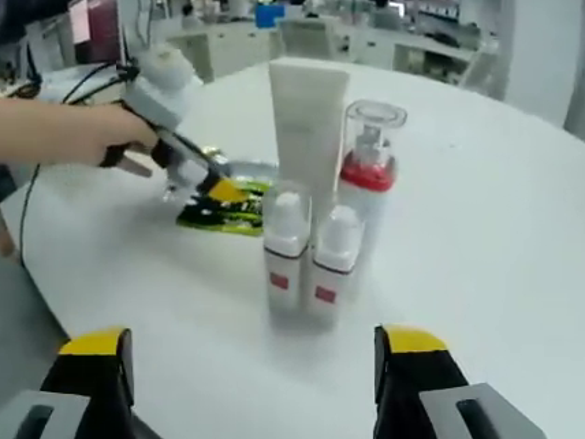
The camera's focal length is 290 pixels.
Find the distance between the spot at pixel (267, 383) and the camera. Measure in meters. 0.20 metres
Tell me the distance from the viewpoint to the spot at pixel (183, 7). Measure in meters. 3.98 metres
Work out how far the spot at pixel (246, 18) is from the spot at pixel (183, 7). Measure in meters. 1.35 metres
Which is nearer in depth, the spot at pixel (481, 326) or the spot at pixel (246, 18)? The spot at pixel (481, 326)
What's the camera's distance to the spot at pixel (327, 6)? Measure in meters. 4.16 metres
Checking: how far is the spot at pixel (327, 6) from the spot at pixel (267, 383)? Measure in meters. 5.62 metres
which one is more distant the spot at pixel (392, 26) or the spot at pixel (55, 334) The spot at pixel (392, 26)
